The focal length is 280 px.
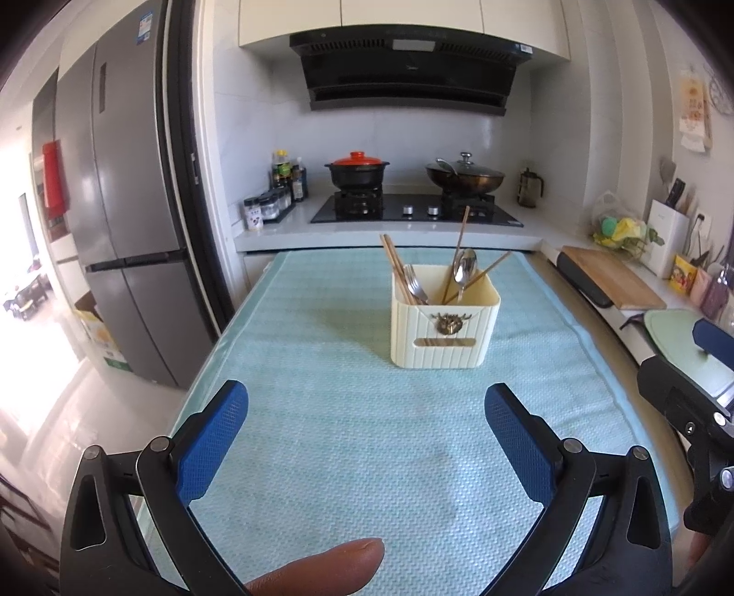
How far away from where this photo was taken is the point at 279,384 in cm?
42.5

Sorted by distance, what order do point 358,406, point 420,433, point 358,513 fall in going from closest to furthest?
1. point 358,513
2. point 420,433
3. point 358,406

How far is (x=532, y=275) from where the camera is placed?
0.69 metres

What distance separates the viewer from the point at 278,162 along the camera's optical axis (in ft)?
3.67

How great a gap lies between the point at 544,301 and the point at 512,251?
26.6cm

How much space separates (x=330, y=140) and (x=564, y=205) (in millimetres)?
1070

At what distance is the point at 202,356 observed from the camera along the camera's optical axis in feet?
3.55

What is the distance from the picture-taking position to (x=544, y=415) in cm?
34.1

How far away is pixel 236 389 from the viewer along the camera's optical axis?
0.10 metres

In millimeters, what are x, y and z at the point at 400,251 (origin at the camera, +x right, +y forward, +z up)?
(103, 813, 151)

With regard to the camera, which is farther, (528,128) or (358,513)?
(528,128)

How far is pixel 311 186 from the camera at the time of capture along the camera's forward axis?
1.28 metres

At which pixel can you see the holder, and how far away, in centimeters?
(444, 316), 37.8 centimeters

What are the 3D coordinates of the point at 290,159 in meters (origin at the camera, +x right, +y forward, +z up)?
(-0.359, 1.204, 0.694)

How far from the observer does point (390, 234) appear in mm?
819

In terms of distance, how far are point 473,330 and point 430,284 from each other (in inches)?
5.08

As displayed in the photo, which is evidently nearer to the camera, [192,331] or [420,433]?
[420,433]

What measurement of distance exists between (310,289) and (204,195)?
0.45 metres
